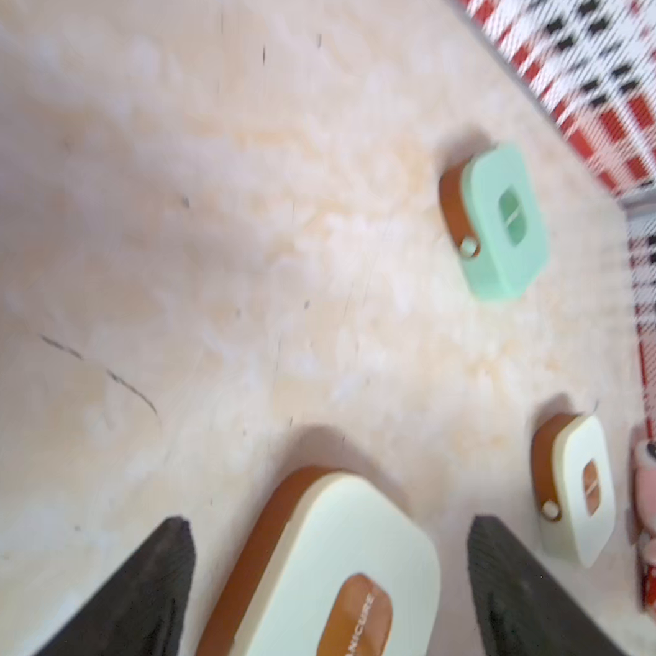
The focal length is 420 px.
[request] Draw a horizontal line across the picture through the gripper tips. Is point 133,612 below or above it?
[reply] below
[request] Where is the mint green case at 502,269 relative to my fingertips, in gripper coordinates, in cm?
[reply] 12.8 centimetres right / 3.0 centimetres down / 22.3 centimetres forward
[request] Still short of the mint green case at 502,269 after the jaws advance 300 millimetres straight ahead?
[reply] nope
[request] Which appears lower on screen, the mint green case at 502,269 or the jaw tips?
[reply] the jaw tips
